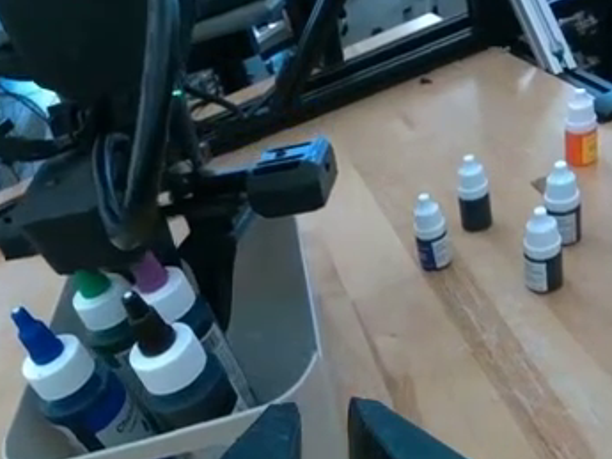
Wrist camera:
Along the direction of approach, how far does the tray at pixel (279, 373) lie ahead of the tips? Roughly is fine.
21 cm.
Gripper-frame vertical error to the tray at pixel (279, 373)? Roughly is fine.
Down: 9 cm.
